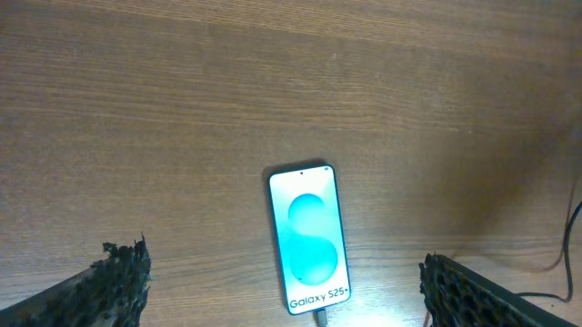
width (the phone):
7.4 cm
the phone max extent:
15.7 cm
